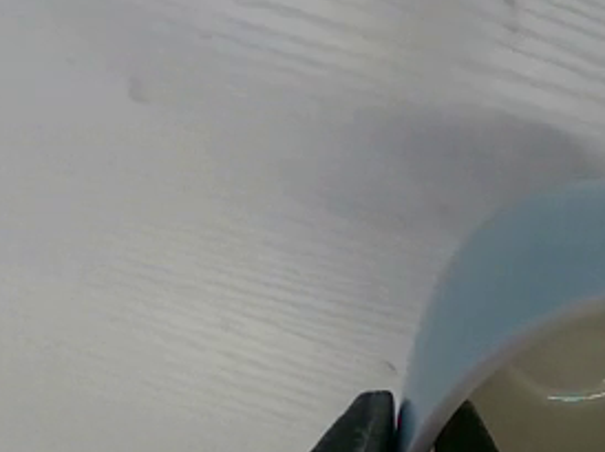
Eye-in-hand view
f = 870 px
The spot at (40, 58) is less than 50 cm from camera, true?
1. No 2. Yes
2. Yes

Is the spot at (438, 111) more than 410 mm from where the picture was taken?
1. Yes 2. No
2. No

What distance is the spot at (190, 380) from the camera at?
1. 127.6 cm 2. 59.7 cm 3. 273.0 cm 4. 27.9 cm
4. 27.9 cm

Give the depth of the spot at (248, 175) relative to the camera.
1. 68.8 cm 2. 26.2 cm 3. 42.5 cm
2. 26.2 cm

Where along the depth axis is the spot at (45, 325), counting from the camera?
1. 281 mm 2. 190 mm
1. 281 mm

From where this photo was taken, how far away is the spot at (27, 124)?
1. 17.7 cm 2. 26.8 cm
2. 26.8 cm

